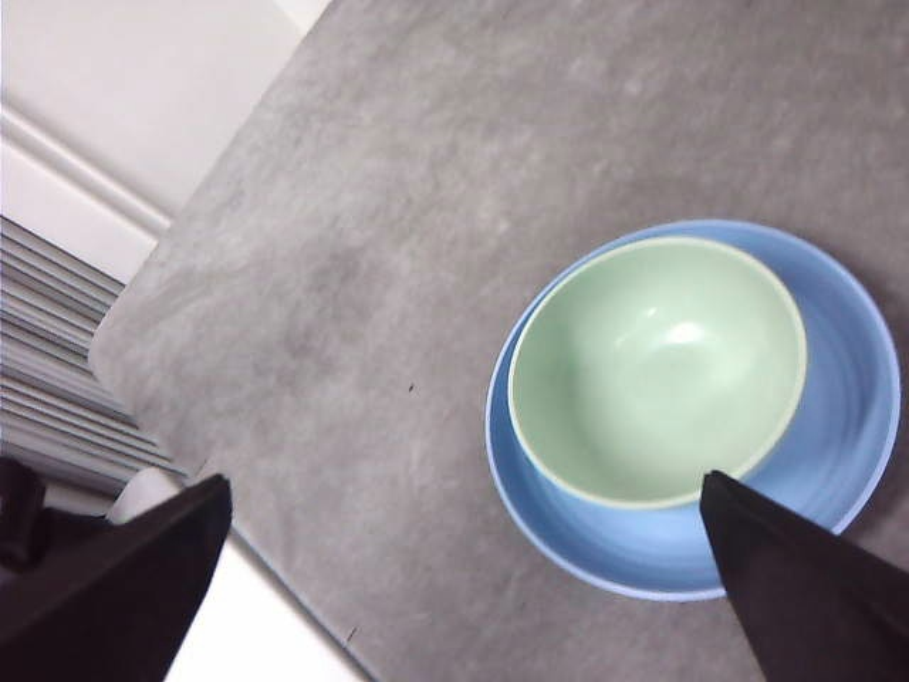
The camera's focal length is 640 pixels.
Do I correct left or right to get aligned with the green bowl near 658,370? Measured against the claw, the green bowl near 658,370 lies right.
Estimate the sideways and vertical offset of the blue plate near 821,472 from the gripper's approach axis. To center the blue plate near 821,472 on the tool axis, the gripper moves 15.7 cm to the right and 8.7 cm down.
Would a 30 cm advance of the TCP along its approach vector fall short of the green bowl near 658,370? Nope.
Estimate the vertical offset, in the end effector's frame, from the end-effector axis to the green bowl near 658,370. The TCP, moving up or down in the gripper frame to center on the green bowl near 658,370, needs to go 6.9 cm down.
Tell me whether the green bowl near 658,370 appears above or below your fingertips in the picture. The green bowl near 658,370 appears above the fingertips in the picture.
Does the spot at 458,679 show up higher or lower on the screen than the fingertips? In the image, the spot at 458,679 appears lower than the fingertips.
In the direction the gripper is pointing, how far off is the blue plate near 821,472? The approach-axis offset between the TCP and the blue plate near 821,472 is 14.1 cm.
